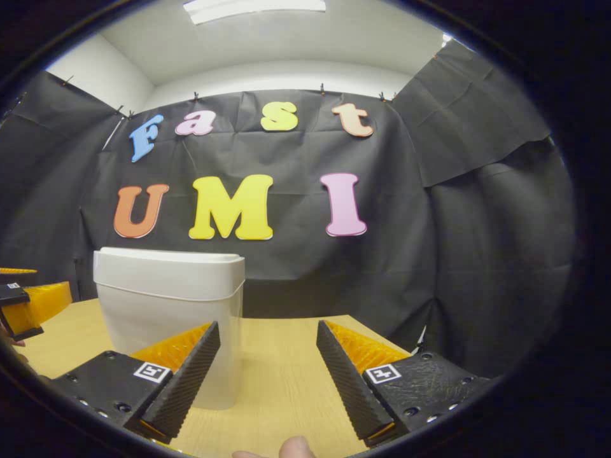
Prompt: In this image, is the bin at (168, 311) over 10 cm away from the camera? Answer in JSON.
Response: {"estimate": true}

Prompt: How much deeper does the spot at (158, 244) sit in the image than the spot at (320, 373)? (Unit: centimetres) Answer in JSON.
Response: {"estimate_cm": 36.7}

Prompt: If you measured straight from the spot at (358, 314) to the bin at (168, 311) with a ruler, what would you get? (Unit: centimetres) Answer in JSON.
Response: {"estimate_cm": 73.2}

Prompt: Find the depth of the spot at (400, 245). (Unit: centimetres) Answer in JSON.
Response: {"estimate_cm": 77.6}

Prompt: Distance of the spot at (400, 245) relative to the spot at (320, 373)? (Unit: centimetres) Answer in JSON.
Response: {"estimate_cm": 62.8}

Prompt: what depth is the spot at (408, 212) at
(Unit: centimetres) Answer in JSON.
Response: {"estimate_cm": 79.5}

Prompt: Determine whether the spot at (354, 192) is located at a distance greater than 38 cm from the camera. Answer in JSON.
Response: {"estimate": true}

